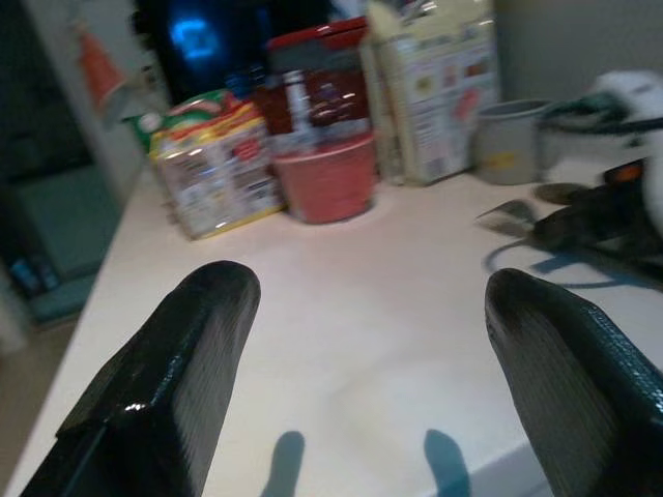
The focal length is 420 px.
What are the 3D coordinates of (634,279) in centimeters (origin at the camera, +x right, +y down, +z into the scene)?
(19.2, 2.0, 27.1)

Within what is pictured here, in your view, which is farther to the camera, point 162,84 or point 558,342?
point 162,84

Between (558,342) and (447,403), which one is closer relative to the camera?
(558,342)

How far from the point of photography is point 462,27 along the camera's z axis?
1.601 ft

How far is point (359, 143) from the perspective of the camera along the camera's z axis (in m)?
0.457

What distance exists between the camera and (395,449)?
19.5 centimetres

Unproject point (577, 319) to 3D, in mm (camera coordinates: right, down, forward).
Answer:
(41, 12, 72)

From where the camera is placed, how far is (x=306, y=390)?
0.798 feet

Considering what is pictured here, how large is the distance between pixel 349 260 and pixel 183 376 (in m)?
0.330

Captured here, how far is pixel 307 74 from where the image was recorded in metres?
0.543

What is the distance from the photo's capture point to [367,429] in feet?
0.686

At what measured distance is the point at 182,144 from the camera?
0.507m

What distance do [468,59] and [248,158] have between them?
0.947ft

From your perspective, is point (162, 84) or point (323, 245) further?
point (162, 84)

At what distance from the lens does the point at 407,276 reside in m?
0.339

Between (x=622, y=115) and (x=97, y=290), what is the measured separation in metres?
0.482

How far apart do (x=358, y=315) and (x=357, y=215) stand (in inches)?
8.10

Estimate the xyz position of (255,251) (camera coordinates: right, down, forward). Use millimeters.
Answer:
(-86, 4, 463)

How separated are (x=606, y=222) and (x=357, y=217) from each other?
26.3cm

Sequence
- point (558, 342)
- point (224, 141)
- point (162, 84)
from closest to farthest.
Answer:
1. point (558, 342)
2. point (224, 141)
3. point (162, 84)

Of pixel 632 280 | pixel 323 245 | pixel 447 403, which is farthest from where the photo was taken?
pixel 323 245

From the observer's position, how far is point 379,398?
22.6 centimetres

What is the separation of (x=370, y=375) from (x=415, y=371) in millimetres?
26
